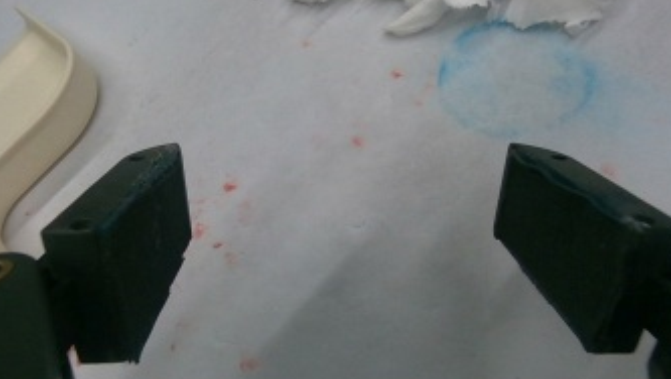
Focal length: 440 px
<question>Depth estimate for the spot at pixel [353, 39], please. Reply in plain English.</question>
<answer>The distance between the camera and the spot at pixel [353, 39] comes out to 166 mm.</answer>
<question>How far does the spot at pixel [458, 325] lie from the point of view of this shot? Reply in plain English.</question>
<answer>The distance from the camera to the spot at pixel [458, 325] is 109 mm.</answer>
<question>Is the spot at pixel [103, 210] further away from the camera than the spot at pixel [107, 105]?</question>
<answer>no</answer>
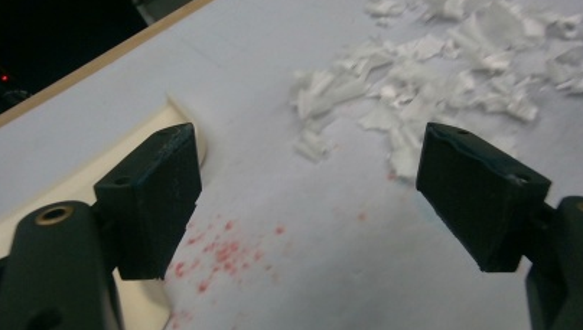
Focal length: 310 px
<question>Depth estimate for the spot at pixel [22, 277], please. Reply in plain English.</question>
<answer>The distance between the camera and the spot at pixel [22, 277] comes out to 54 mm.</answer>
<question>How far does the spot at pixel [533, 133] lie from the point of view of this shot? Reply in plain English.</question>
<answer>The distance from the camera to the spot at pixel [533, 133] is 168 mm.</answer>
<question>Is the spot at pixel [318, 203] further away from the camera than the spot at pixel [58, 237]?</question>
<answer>yes</answer>
